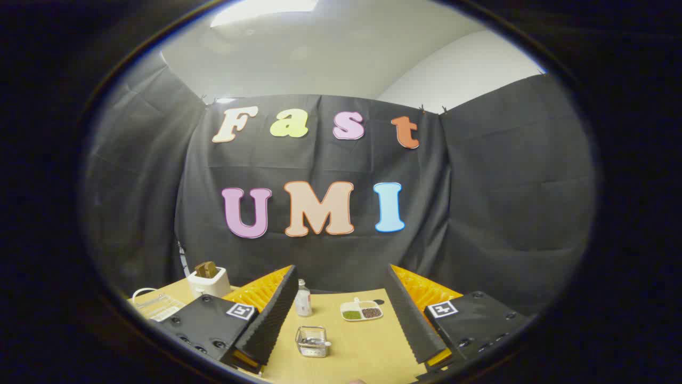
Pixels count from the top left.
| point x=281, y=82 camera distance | 81.1 in |
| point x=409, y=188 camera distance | 40.3 in |
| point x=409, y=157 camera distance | 42.7 in |
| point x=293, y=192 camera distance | 36.1 in |
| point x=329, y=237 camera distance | 35.3 in |
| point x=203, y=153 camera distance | 34.1 in |
